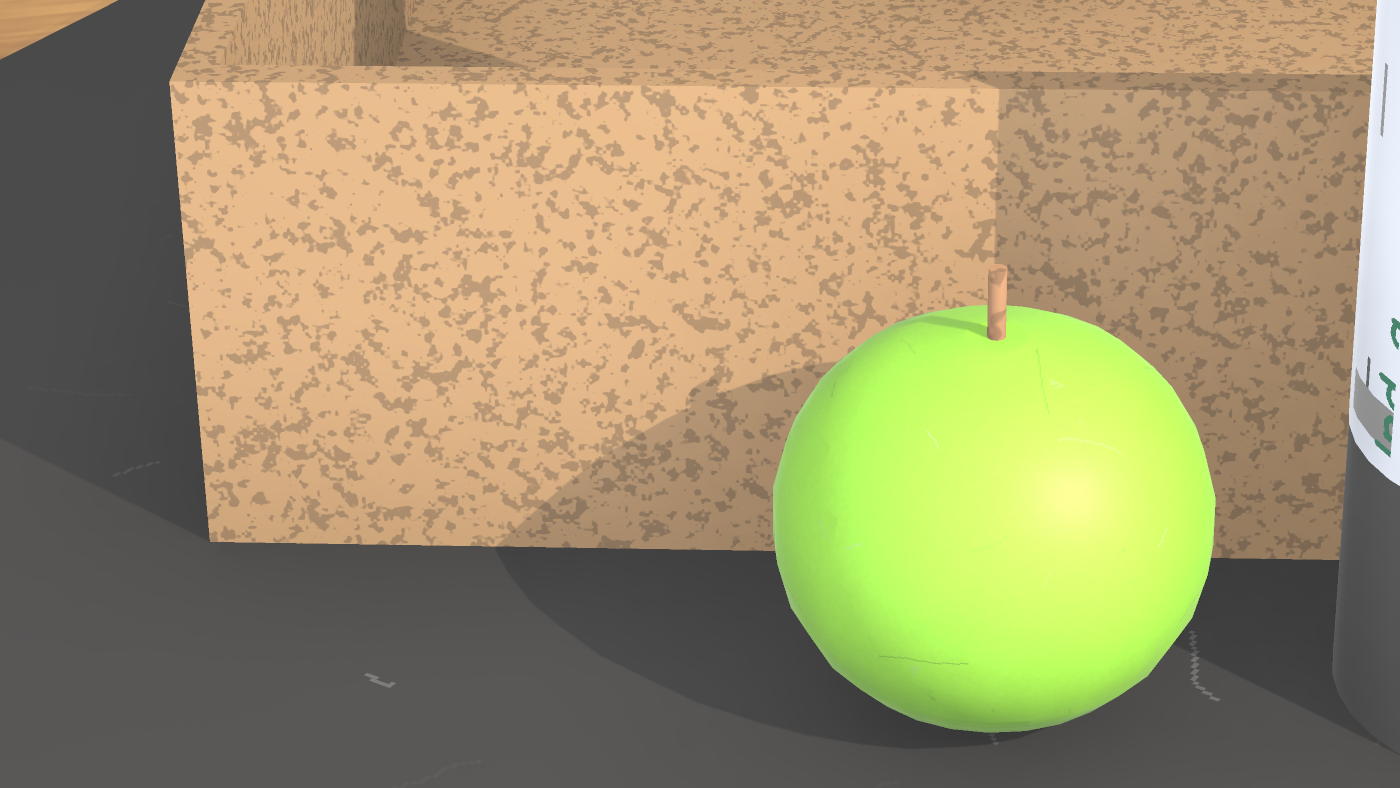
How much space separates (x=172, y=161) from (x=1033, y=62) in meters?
0.160

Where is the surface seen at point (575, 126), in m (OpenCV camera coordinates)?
(-0.017, -0.038, 0.556)

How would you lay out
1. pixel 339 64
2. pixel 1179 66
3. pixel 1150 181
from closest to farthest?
pixel 1150 181, pixel 339 64, pixel 1179 66

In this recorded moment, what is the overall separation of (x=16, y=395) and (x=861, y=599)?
176mm

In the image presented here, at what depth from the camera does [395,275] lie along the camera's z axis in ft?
1.866

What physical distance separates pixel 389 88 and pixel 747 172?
5.2cm

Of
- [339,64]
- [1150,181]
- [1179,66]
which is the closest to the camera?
[1150,181]

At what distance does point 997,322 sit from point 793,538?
0.130 feet

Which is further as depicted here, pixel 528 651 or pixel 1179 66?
pixel 1179 66

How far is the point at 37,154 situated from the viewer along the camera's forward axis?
715 millimetres

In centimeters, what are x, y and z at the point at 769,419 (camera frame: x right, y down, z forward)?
(1.0, 0.4, 57.6)

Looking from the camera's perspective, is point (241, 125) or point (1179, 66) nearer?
point (241, 125)

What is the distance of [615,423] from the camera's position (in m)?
0.578

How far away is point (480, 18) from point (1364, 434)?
27.8 cm

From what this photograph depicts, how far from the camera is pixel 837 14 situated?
758 millimetres

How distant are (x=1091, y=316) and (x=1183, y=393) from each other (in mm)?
18

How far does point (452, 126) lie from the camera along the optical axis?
1.828 ft

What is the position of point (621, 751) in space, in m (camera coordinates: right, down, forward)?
(-0.011, 0.049, 0.540)

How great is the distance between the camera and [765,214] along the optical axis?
56.1cm

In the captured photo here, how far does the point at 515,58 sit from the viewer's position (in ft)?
2.435

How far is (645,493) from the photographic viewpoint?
584mm

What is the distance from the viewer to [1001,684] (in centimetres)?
51.9

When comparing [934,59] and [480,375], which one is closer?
[480,375]
